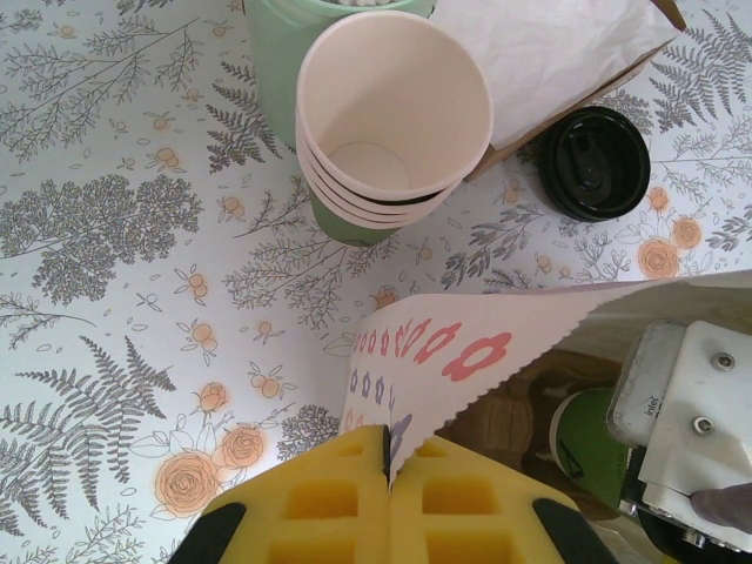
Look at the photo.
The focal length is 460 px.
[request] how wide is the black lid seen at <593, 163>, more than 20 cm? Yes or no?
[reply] No
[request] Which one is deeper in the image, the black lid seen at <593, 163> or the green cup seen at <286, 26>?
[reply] From the camera's viewpoint, the farther of the green cup seen at <286, 26> and the black lid seen at <593, 163> is the black lid.
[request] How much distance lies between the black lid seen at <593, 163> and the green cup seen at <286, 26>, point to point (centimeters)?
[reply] The distance of the black lid seen at <593, 163> from the green cup seen at <286, 26> is about 27.0 cm.
